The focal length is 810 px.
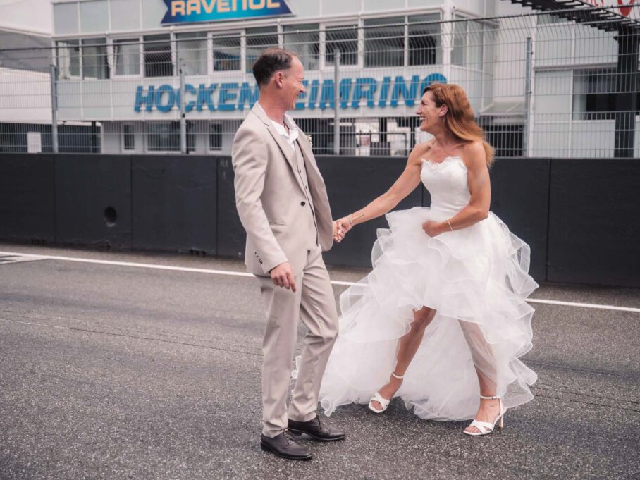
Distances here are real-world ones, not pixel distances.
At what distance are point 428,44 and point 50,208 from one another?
248 inches

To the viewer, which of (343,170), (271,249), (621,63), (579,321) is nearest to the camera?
(271,249)

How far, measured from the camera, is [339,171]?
10.7 m

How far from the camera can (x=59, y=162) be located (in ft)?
41.2

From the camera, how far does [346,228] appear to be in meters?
4.91

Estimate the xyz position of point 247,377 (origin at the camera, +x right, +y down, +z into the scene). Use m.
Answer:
(-0.50, 0.95, 5.59)

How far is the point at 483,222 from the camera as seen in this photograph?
15.9 ft

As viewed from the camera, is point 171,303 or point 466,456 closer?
point 466,456

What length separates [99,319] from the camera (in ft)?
24.2

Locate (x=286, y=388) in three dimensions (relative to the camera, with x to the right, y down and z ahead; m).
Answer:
(-0.17, 0.77, 4.21)

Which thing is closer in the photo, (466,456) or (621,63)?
(466,456)

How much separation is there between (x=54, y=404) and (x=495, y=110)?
21.6 ft

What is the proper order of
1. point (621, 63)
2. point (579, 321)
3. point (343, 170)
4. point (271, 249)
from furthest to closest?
1. point (343, 170)
2. point (621, 63)
3. point (579, 321)
4. point (271, 249)

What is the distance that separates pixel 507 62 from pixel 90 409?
22.8ft

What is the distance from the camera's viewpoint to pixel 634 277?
8.93m

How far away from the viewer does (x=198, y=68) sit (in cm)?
1261

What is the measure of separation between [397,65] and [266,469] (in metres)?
8.21

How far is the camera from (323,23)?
26359 millimetres

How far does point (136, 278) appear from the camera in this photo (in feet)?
31.7

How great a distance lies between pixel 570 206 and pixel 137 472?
21.8 feet

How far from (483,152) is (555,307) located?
376 cm

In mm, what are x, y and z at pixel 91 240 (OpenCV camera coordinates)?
(-3483, 11, 12364)
